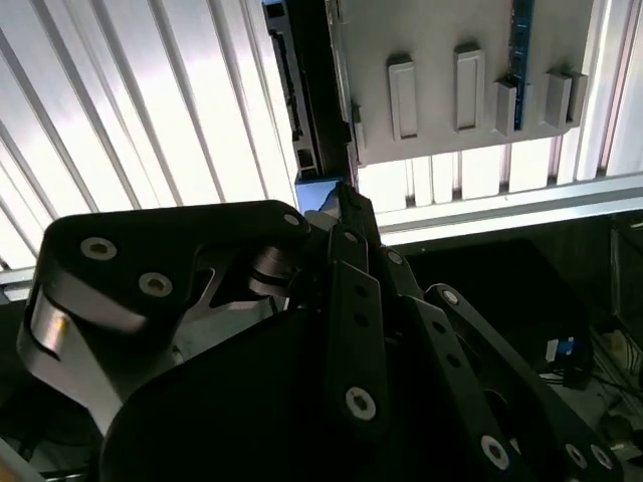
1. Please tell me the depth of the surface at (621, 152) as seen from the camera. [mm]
Around 316 millimetres
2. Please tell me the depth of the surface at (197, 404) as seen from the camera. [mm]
Around 60 millimetres
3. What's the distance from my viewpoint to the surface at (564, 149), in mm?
Around 316 millimetres
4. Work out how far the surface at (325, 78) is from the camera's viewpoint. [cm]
Around 14.7 centimetres
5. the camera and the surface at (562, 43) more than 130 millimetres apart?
Yes
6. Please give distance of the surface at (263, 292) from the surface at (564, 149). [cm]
Around 30.8 centimetres
